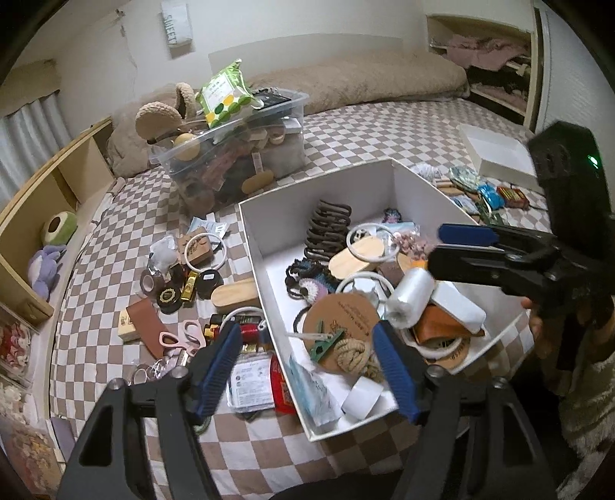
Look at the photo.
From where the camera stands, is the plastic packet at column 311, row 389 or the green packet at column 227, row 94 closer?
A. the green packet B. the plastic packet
B.

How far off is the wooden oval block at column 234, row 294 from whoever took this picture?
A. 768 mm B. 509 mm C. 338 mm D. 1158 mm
C.

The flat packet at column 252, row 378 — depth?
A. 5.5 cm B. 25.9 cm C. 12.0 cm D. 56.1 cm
B.

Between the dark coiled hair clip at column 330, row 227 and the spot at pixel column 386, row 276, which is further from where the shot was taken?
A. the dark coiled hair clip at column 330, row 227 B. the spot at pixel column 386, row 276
A.

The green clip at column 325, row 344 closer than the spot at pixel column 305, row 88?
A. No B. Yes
B.

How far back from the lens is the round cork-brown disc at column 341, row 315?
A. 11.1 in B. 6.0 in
A.

